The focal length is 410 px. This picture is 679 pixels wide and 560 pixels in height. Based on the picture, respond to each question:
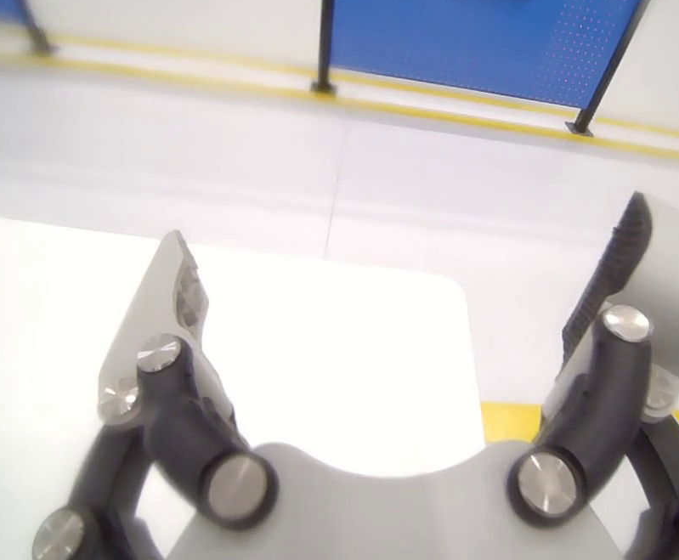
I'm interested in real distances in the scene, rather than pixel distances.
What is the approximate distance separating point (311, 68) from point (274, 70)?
195 millimetres

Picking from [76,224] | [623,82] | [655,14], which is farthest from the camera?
[623,82]

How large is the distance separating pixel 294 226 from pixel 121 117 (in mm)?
966

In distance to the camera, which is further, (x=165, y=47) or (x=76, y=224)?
(x=165, y=47)

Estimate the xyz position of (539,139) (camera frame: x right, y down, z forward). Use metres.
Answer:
(0.989, -0.689, 1.863)

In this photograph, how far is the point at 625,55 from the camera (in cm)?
173.5

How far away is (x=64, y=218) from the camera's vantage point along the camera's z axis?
139.2 cm

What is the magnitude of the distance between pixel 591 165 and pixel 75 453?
2095 millimetres

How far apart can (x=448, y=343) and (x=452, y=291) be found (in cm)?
7.2

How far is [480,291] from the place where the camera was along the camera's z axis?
1.273m

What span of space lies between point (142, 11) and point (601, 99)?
240.5cm

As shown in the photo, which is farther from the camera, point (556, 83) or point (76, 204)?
point (556, 83)

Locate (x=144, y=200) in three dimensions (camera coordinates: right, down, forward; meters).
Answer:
(-0.665, -0.269, 1.460)

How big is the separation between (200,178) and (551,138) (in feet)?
5.436

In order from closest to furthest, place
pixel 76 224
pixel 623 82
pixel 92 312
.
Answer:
1. pixel 92 312
2. pixel 76 224
3. pixel 623 82

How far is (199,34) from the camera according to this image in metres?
1.967

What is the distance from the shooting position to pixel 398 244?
4.539 feet

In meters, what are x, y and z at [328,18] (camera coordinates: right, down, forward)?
(-0.077, -1.239, 1.805)

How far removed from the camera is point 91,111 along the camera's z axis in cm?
175.1

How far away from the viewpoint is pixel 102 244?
497 mm

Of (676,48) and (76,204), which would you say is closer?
(76,204)

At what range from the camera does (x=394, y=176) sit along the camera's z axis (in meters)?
1.610

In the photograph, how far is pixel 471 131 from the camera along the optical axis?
6.085 ft
